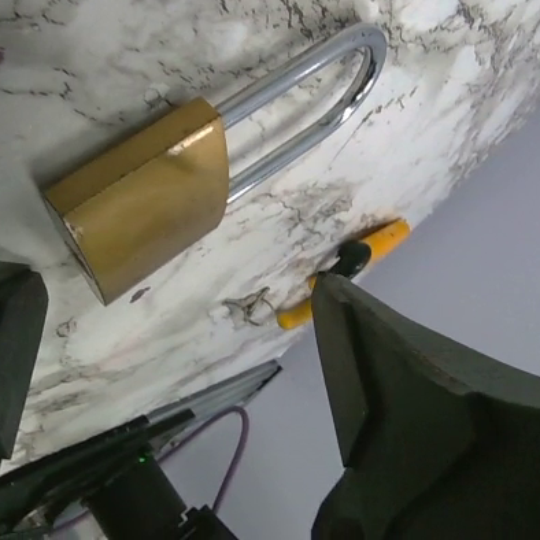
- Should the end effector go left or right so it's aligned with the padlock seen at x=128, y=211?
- Left
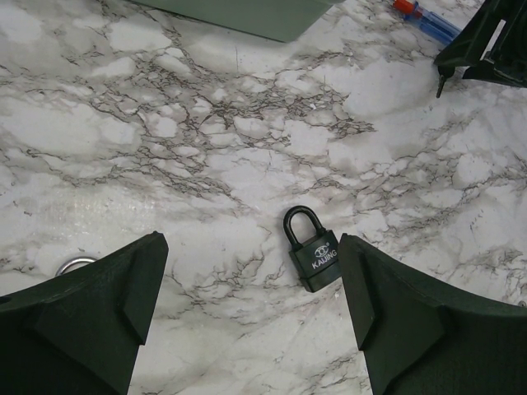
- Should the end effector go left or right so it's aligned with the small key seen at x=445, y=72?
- Right
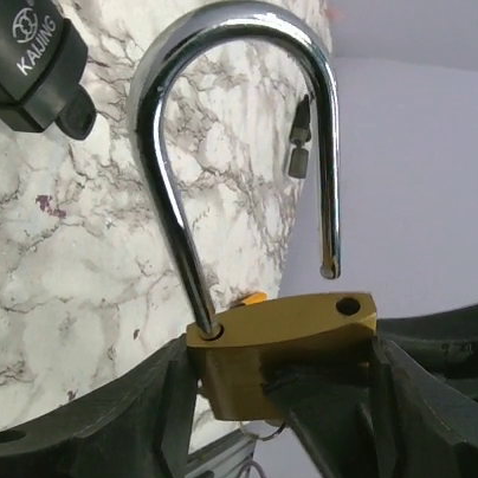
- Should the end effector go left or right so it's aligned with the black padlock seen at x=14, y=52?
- Left
